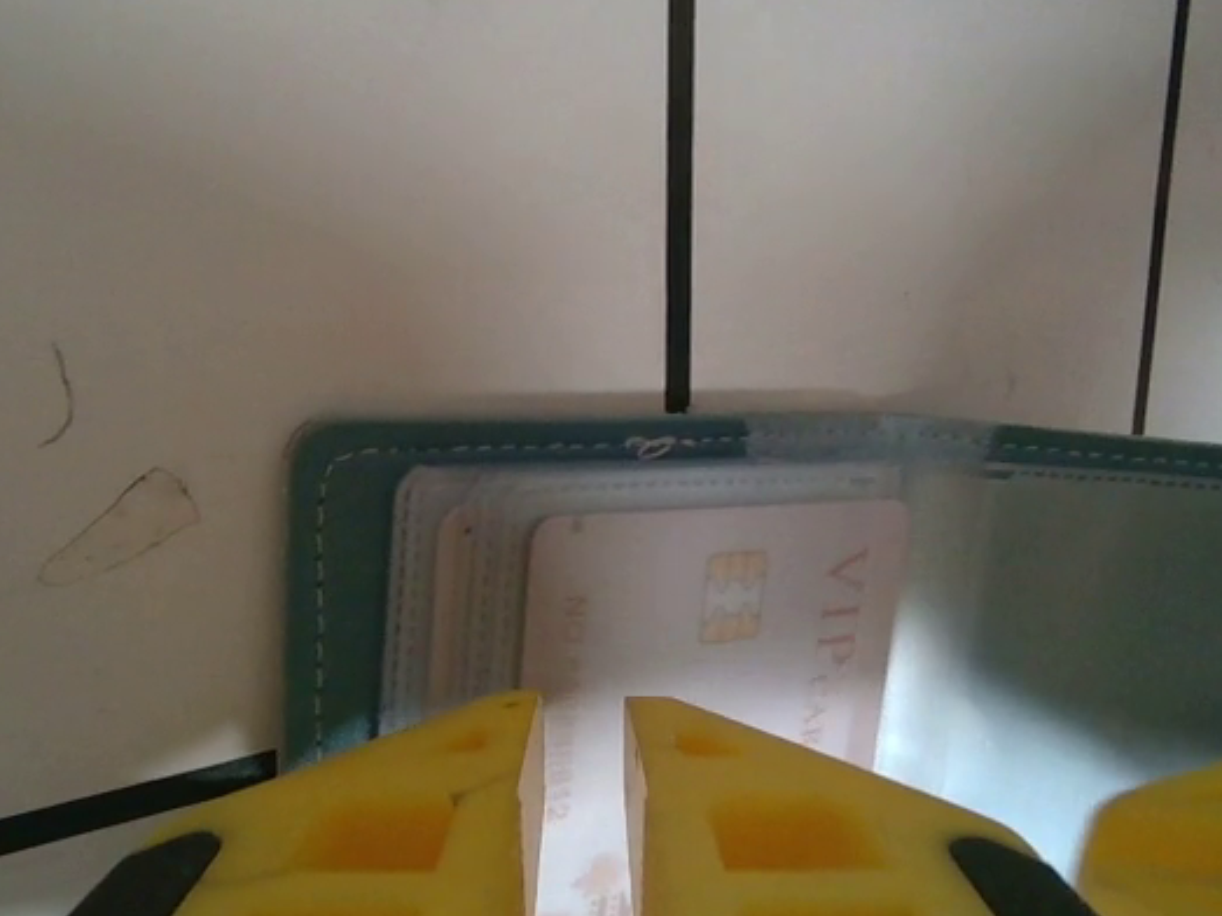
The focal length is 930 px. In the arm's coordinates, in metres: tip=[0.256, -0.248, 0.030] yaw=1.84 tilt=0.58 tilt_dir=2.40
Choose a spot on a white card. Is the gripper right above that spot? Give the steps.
White card: at (748, 613)
Where the gripper would land: (535, 694)
Offset right in the image ≈ 0.029 m
Offset up in the image ≈ 0.006 m
Image right, in the arm's axes = (cos(yaw), sin(yaw)) = (cos(1.84), sin(1.84)) = (-0.266, 0.964)
Image up, in the arm's axes = (-sin(yaw), cos(yaw)) = (-0.964, -0.266)
Move = offset right · image right + offset up · image up = 0.029 · (-0.266, 0.964) + 0.006 · (-0.964, -0.266) = (-0.013, 0.026) m
Goal = tip + move = (0.256, -0.248) + (-0.013, 0.026) = (0.243, -0.222) m
Distance to move = √((-0.013)² + 0.026²) = 0.029 m
Lined up (within 0.02 m)? 0.029 ≥ 0.02, so no
